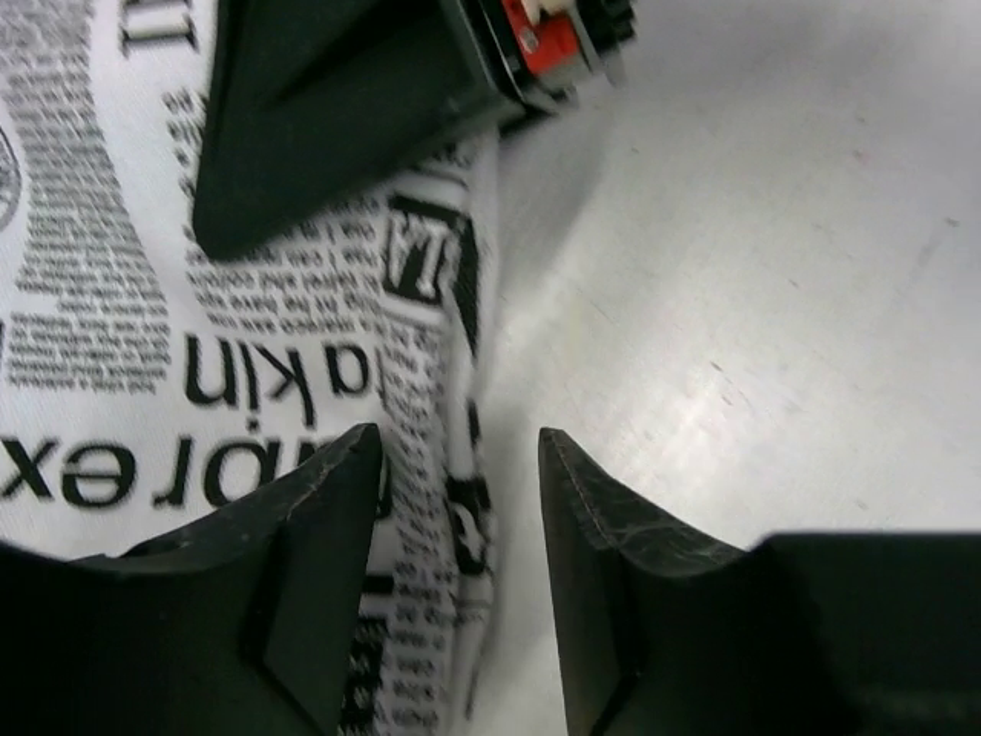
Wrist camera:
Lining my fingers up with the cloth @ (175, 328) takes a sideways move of 0.08 m to the left.
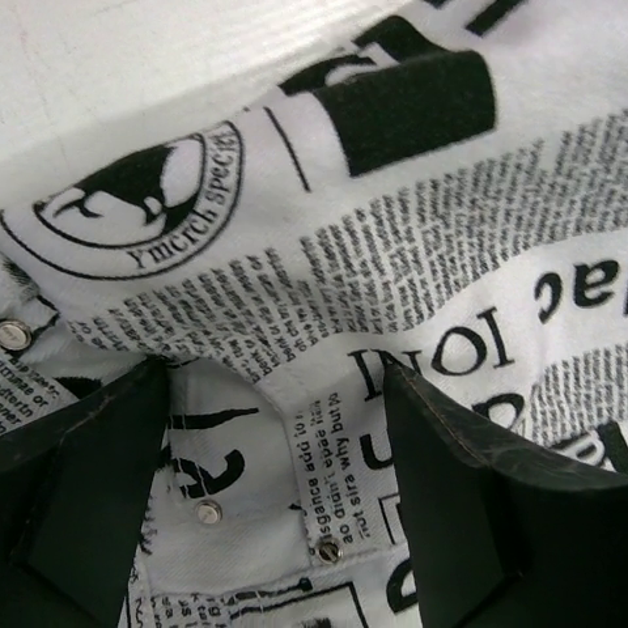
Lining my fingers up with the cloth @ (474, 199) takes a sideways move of 0.05 m to the right.
